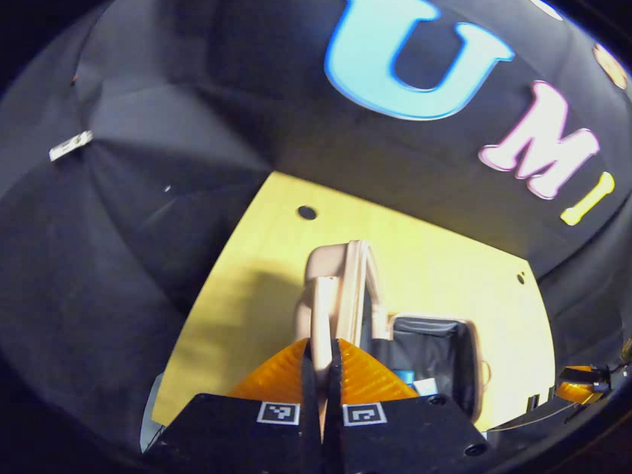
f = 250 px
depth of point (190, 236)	576 millimetres
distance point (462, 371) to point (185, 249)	703 millimetres
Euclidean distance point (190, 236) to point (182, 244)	33 millimetres
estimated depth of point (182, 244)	557 millimetres
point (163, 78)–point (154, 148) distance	188 millimetres
